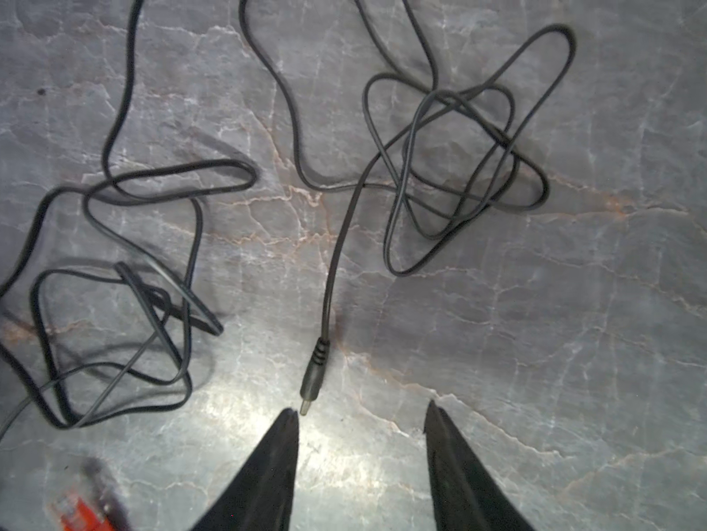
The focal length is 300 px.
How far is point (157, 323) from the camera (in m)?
0.127
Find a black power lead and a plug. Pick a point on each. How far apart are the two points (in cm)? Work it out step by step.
Black power lead: pixel (455, 102), depth ~ 12.0 cm
Plug: pixel (314, 375), depth ~ 12.5 cm
Gap across the image ~ 11.9 cm
Depth gap = 12.5 - 12.0 = 0.5 cm
Straight-line distance = sqrt(gap across the image**2 + depth gap**2) = sqrt(11.9**2 + 0.5**2) = 11.9 cm
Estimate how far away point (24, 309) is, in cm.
13.7
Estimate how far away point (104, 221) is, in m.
0.133
